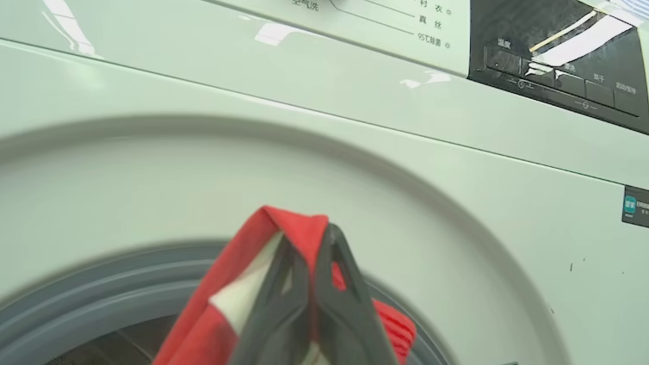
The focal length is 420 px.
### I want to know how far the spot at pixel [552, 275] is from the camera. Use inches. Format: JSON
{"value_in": 9.5}

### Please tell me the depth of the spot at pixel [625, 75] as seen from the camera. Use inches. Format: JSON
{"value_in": 11.3}

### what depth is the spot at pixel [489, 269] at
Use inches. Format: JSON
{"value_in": 9.3}

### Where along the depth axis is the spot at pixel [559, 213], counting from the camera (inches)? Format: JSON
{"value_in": 9.8}

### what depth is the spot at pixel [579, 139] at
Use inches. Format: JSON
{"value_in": 10.4}

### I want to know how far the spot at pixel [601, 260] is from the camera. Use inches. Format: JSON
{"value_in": 10.0}

